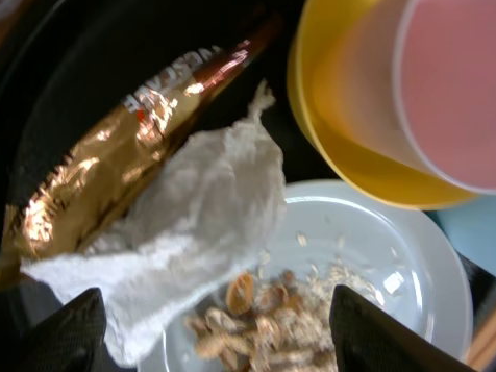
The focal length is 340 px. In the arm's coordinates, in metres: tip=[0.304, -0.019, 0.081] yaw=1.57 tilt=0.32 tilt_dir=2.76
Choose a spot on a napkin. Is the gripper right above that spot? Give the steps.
Napkin: at (189, 238)
Going straight down, the gripper lands at: (205, 254)
Gap right in the picture ≈ -0.007 m
Gap up in the picture ≈ 0.006 m
Picture right, in the arm's axes = (cos(yaw), sin(yaw)) = (cos(1.57), sin(1.57)) = (0.001, 1.000)
Picture up, in the arm's axes = (-sin(yaw), cos(yaw)) = (-1.000, 0.001)
Move = gap right × picture right + gap up × picture up = -0.007 × (0.001, 1.000) + 0.006 × (-1.000, 0.001) = (-0.006, -0.007) m
New position = tip + move = (0.304, -0.019) + (-0.006, -0.007) = (0.298, -0.026) m
Length of the move = √((-0.006)² + (-0.007)²) = 0.009 m
Lined up (within 0.02 m)? 0.009 < 0.02, so yes
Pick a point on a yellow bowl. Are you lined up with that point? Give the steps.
Yellow bowl: at (397, 184)
Going straight down, the gripper lands at: (205, 254)
Gap right in the picture ≈ 0.081 m
Gap up in the picture ≈ 0.027 m
Picture right, in the arm's axes = (cos(yaw), sin(yaw)) = (cos(1.57), sin(1.57)) = (0.001, 1.000)
Picture up, in the arm's axes = (-sin(yaw), cos(yaw)) = (-1.000, 0.001)
Move = gap right × picture right + gap up × picture up = 0.081 × (0.001, 1.000) + 0.027 × (-1.000, 0.001) = (-0.027, 0.081) m
New position = tip + move = (0.304, -0.019) + (-0.027, 0.081) = (0.277, 0.062) m
Length of the move = √((-0.027)² + 0.081²) = 0.085 m
Lined up (within 0.02 m)? 0.085 ≥ 0.02, so no
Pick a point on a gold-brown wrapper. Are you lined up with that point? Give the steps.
Gold-brown wrapper: at (87, 194)
Going straight down, the gripper lands at: (205, 254)
Gap right in the picture ≈ -0.052 m
Gap up in the picture ≈ 0.020 m
Picture right, in the arm's axes = (cos(yaw), sin(yaw)) = (cos(1.57), sin(1.57)) = (0.001, 1.000)
Picture up, in the arm's axes = (-sin(yaw), cos(yaw)) = (-1.000, 0.001)
Move = gap right × picture right + gap up × picture up = -0.052 × (0.001, 1.000) + 0.020 × (-1.000, 0.001) = (-0.020, -0.052) m
New position = tip + move = (0.304, -0.019) + (-0.020, -0.052) = (0.284, -0.071) m
Length of the move = √((-0.020)² + (-0.052)²) = 0.056 m
Lined up (within 0.02 m)? 0.056 ≥ 0.02, so no
